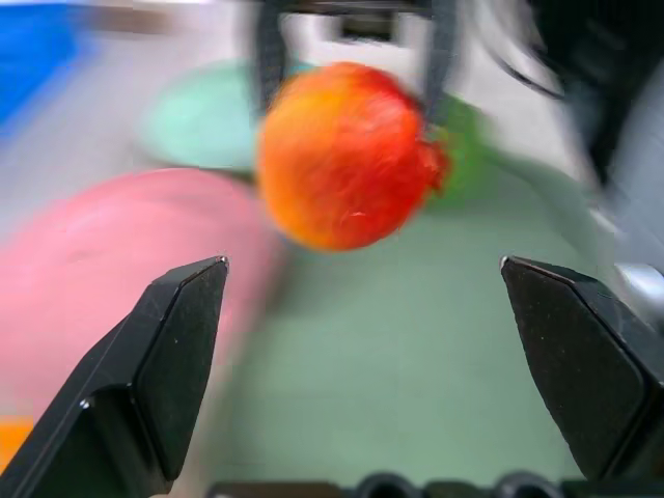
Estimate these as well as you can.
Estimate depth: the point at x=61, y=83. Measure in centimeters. 51.5
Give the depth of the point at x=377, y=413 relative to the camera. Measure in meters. 0.210
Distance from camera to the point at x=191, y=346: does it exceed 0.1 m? Nope.
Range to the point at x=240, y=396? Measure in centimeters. 22.2
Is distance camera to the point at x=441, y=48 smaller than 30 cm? Yep.
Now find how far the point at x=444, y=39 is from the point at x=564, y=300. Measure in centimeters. 11.5
